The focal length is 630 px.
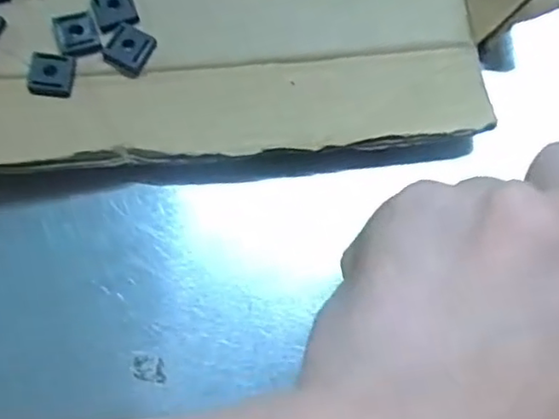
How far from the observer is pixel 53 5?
0.211 metres

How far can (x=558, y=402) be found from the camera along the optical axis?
0.121 meters

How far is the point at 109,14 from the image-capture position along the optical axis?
0.210 m

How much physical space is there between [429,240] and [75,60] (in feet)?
0.443

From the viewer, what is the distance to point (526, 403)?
0.120 meters

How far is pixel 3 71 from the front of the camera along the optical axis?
0.206 m

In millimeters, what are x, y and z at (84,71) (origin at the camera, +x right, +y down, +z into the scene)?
(-64, -45, 210)

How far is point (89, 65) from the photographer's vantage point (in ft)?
0.688

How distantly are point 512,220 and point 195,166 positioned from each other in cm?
10.1

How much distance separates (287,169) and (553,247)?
9.1cm

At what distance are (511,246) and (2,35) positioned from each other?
17.2 cm

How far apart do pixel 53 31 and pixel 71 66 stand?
13 millimetres

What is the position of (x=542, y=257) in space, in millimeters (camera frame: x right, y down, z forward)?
(53, 10, 125)

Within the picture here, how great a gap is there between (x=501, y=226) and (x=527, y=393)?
1.32 inches

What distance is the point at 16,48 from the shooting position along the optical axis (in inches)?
8.17

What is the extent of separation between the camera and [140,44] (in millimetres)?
208

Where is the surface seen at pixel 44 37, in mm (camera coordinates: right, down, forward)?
(-76, -56, 208)

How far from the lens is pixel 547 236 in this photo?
126mm
